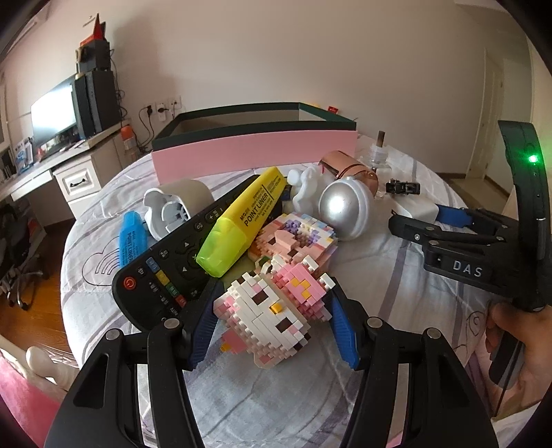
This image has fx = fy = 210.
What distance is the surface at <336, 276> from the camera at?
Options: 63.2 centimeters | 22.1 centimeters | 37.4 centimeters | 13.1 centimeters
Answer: 13.1 centimeters
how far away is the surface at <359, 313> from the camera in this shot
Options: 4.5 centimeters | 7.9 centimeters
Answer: 7.9 centimeters
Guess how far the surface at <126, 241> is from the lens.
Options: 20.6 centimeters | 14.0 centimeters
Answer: 14.0 centimeters
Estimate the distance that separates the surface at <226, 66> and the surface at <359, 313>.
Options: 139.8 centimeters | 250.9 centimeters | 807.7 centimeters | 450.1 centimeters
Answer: 139.8 centimeters
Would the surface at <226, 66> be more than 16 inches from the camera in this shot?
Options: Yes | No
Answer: Yes
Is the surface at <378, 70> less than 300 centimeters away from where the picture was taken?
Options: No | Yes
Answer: Yes
